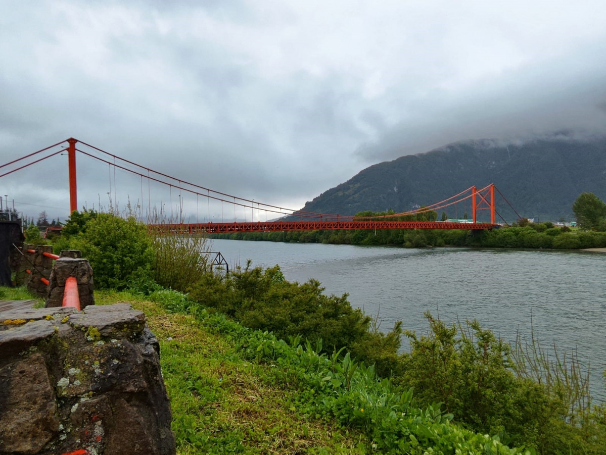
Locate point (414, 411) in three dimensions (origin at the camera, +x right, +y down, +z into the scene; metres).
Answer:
(0.96, 1.59, 3.12)

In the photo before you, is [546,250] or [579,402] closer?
[579,402]

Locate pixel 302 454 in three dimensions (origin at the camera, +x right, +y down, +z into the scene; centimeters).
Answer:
(0, 152, 241)

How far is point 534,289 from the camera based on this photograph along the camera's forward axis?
17.1m

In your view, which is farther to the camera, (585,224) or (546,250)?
(585,224)

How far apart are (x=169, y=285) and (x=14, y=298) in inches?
113

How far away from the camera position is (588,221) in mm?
55000

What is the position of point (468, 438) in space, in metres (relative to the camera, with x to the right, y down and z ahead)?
(1.21, 1.54, 2.63)

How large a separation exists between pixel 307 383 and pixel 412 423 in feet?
3.23

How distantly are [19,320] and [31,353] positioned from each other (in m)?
0.21

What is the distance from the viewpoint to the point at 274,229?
2744cm

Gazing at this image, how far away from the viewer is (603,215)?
55344 mm

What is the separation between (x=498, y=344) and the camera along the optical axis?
4301 millimetres

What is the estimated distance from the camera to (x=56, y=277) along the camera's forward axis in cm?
326

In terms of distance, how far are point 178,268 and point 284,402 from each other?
5843 mm

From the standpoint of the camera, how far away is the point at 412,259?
34.5 m

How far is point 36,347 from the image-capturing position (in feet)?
3.36

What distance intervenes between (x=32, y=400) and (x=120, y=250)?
689cm

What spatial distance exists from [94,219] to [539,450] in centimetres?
934

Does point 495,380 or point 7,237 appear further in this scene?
point 7,237

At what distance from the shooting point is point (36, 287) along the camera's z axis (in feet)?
19.6

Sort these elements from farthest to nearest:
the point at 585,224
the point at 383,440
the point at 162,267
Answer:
the point at 585,224 > the point at 162,267 > the point at 383,440

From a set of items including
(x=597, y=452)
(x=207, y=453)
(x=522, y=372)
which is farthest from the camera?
(x=522, y=372)
